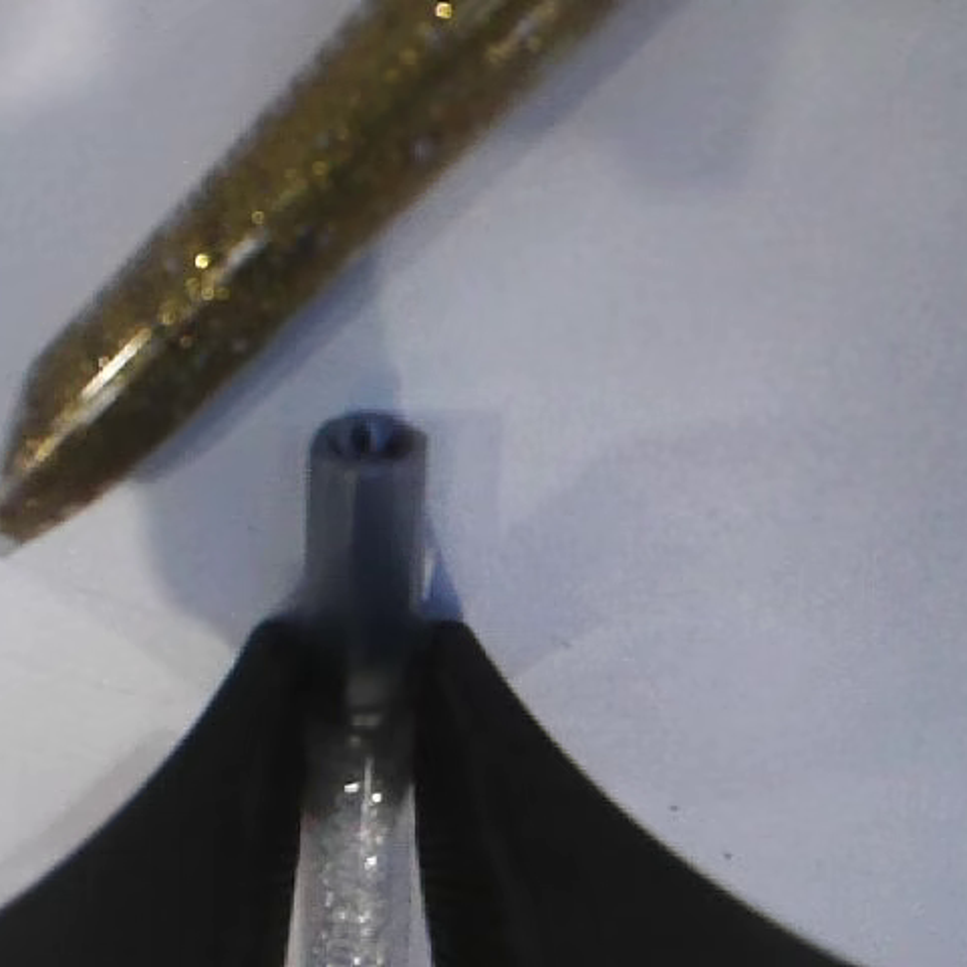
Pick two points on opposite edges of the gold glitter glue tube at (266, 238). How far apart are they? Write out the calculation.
Physical size: about 1.3 cm
Edges: (207, 178), (317, 291)
Size in pixels = sqrt((317 - 207)^2 + (291 - 178)^2) = 158 px
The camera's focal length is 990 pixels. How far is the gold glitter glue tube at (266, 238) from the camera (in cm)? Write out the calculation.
Depth = focal length * physical size / size in pixels = 990 * 1.3 / 158 = 8.1 cm
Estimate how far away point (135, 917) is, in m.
0.06
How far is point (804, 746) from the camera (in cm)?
12.8
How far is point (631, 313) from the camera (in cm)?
9.7
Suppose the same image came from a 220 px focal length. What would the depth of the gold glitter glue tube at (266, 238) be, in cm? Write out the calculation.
Depth = focal length * physical size / size in pixels = 220 * 1.3 / 158 = 1.8 cm
